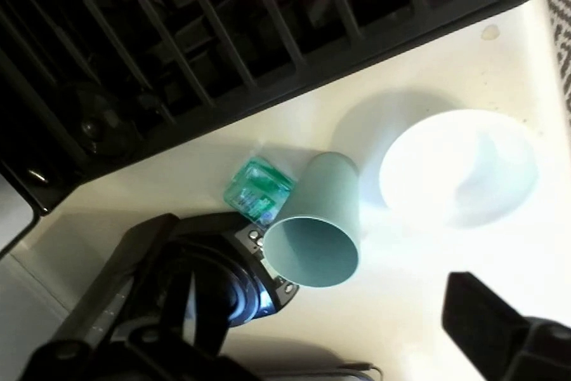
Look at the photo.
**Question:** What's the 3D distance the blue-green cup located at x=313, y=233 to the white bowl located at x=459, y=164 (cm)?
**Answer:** 15.6 cm

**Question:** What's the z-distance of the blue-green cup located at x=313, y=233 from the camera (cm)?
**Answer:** 49.0 cm

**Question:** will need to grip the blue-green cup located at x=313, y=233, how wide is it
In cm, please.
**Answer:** 7.4 cm

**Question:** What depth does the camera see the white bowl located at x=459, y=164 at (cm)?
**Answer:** 44.9 cm

